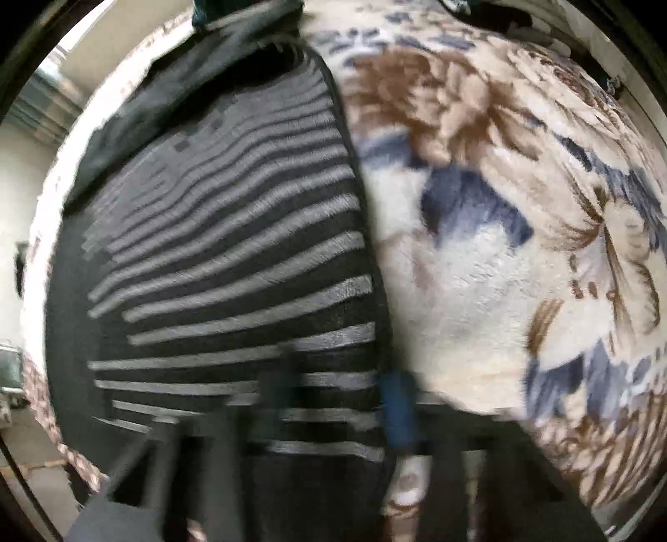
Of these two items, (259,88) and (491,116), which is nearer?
(491,116)

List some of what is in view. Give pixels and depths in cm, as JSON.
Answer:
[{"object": "floral blanket", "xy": [500, 233], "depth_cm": 9.8}]

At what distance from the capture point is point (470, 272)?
3.85 inches

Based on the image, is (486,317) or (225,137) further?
(225,137)

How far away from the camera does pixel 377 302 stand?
100mm

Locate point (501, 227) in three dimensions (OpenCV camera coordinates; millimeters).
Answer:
(76, -25, 99)

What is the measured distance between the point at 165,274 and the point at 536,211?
208 millimetres

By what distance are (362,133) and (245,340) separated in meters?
0.127

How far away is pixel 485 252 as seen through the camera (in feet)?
0.323

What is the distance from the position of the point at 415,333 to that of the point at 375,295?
2.3cm

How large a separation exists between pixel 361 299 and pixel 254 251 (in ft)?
0.183

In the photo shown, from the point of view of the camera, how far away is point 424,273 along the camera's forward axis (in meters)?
0.102

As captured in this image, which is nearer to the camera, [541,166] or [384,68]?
[541,166]

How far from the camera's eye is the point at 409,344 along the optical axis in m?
0.097

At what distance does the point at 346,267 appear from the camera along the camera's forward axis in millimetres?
101

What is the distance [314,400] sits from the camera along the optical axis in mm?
89

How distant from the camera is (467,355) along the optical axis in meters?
0.090

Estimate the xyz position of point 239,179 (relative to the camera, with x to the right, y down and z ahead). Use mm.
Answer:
(-57, -59, 132)
